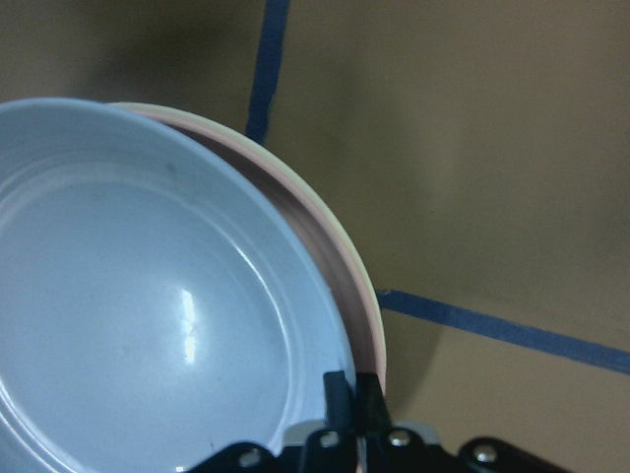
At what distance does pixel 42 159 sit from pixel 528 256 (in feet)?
0.629

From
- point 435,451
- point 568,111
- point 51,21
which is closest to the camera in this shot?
point 435,451

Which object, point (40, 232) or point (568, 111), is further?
point (40, 232)

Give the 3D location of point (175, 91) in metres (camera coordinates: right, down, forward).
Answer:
(-0.059, -0.061, 0.191)

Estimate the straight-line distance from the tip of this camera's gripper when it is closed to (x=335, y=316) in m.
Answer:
0.030

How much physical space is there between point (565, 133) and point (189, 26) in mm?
150

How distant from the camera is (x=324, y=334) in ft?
0.588

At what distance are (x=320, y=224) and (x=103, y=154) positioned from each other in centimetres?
8.3

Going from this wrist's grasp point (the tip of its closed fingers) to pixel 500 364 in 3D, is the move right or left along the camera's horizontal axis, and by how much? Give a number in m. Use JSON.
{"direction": "right", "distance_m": 0.067}

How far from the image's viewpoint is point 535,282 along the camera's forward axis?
0.607ft

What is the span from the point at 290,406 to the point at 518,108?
152 mm

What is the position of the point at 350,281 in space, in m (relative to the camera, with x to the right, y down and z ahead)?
(0.013, 0.017, 0.177)

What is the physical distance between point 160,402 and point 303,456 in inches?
4.95

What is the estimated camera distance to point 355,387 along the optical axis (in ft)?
0.489

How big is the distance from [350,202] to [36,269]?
0.140 m

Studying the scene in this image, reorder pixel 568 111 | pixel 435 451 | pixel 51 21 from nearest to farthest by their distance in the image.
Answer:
pixel 435 451
pixel 568 111
pixel 51 21

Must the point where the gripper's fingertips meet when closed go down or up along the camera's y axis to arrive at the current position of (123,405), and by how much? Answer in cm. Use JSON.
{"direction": "down", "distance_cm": 2.1}

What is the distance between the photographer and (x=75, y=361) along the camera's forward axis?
0.695 feet

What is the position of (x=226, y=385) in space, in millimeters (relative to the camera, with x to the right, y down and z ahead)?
(-41, 67, 206)

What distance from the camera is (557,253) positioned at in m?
0.180

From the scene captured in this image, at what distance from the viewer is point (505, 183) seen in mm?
177

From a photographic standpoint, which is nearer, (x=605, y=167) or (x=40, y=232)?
(x=605, y=167)

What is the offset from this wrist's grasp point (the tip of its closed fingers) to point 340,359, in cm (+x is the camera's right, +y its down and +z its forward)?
(-0.3, -1.1, 1.3)

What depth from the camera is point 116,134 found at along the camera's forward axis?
0.520 feet

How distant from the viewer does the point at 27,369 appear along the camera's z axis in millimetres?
214

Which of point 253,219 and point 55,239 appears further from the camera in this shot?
point 55,239

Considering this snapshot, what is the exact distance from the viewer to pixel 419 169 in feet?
0.594
